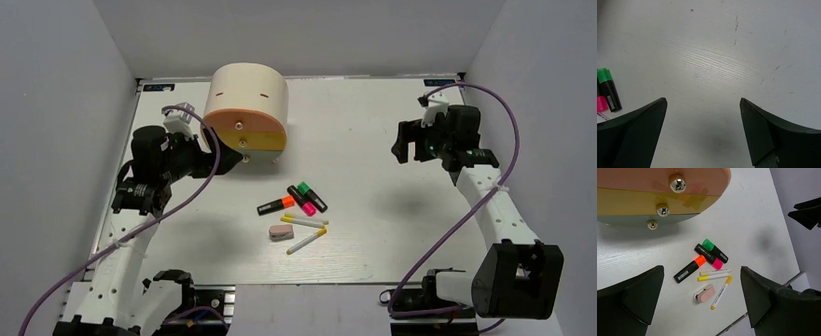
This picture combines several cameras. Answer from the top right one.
The axial distance from the jaws to the green highlighter at (608, 89) is 109 mm.
Horizontally, the green highlighter at (608, 89) is offset from the gripper to the left.
